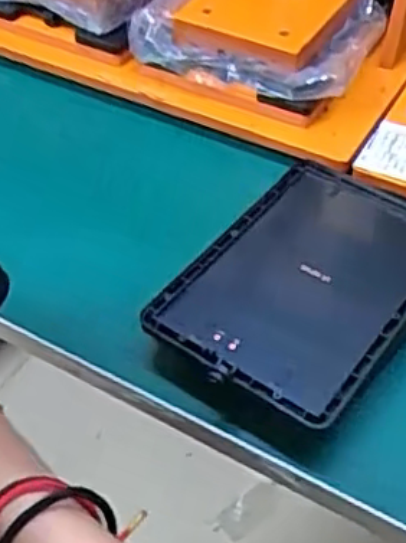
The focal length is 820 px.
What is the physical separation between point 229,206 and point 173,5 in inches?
6.12

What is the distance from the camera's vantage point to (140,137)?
623mm

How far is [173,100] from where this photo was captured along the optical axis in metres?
0.597

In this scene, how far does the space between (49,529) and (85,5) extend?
0.418 m

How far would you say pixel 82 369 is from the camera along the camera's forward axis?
0.479 m

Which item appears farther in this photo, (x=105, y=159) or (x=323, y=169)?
(x=105, y=159)

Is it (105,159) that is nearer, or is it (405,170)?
(405,170)

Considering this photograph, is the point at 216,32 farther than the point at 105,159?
No

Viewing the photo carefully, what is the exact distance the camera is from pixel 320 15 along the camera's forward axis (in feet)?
1.886

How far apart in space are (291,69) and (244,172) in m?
0.083

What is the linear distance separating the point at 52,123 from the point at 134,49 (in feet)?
0.334

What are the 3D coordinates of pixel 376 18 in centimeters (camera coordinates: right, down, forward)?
(13.3, -19.5, 61.1)

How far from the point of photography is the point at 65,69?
25.10 inches

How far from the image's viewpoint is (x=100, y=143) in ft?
2.101

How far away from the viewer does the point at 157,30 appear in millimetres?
592

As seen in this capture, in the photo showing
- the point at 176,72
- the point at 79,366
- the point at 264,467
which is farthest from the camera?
the point at 176,72

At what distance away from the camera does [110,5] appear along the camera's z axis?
610 mm

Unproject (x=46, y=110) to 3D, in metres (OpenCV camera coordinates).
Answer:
(-0.124, -0.128, 0.655)

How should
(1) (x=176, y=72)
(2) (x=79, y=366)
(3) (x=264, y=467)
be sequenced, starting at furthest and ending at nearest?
(1) (x=176, y=72) > (2) (x=79, y=366) > (3) (x=264, y=467)

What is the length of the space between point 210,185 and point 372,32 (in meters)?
0.176

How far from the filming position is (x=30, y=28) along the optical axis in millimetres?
645

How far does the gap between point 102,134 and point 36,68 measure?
7.9cm

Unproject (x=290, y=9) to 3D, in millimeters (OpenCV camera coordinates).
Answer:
(63, -191, 581)
